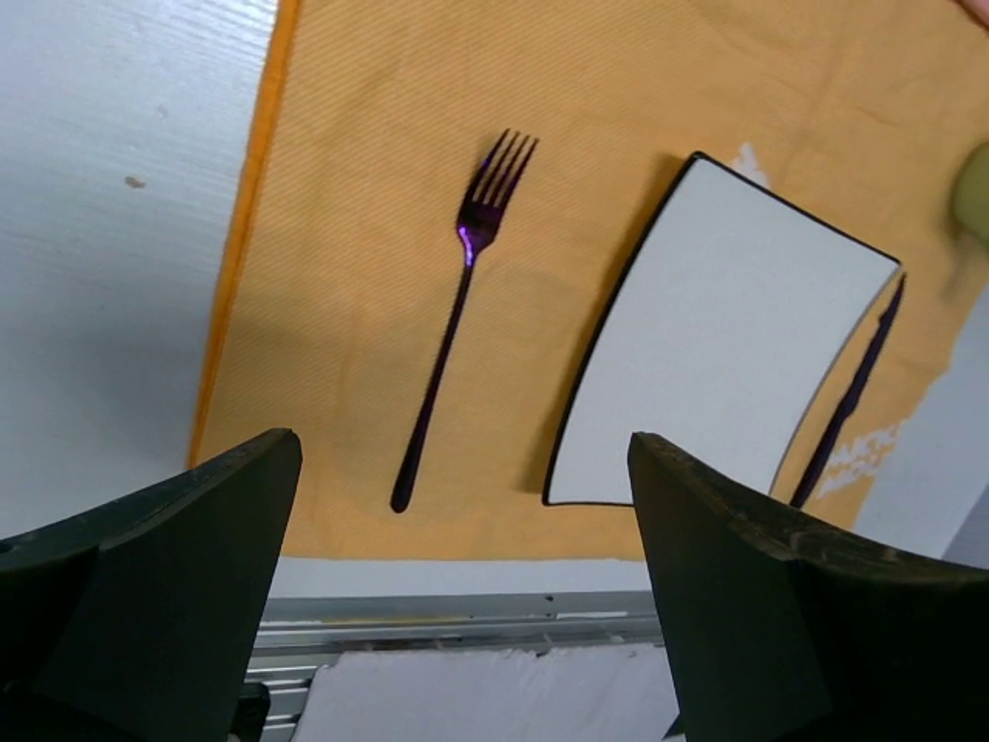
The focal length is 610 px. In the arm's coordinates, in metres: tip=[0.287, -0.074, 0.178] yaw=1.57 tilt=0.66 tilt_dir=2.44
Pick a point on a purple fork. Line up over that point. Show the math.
Purple fork: pixel (492, 186)
Where the gripper would land: (320, 293)
Offset right in the image ≈ 0.085 m
Offset up in the image ≈ 0.045 m
Image right, in the arm's axes = (cos(yaw), sin(yaw)) = (cos(1.57), sin(1.57)) = (0.001, 1.000)
Image up, in the arm's axes = (-sin(yaw), cos(yaw)) = (-1.000, 0.001)
Move = offset right × image right + offset up × image up = 0.085 × (0.001, 1.000) + 0.045 × (-1.000, 0.001) = (-0.045, 0.085) m
Target = tip + move = (0.287, -0.074) + (-0.045, 0.085) = (0.242, 0.011) m
Length of the move = √((-0.045)² + 0.085²) = 0.096 m
Lined up already (within 0.02 m)? 0.096 ≥ 0.02, so no
